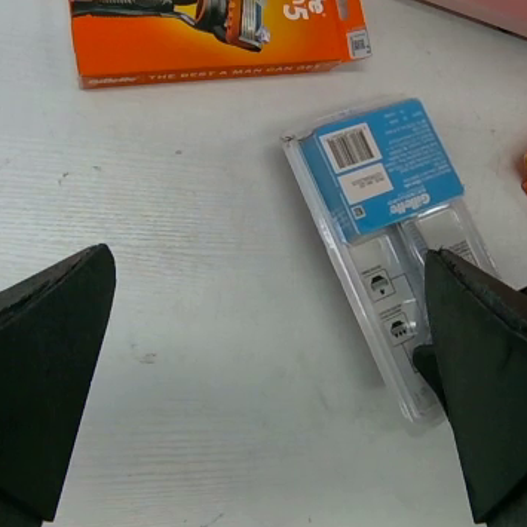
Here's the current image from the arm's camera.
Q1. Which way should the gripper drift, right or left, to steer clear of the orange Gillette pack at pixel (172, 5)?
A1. Right.

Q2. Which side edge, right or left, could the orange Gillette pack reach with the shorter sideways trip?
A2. Left.

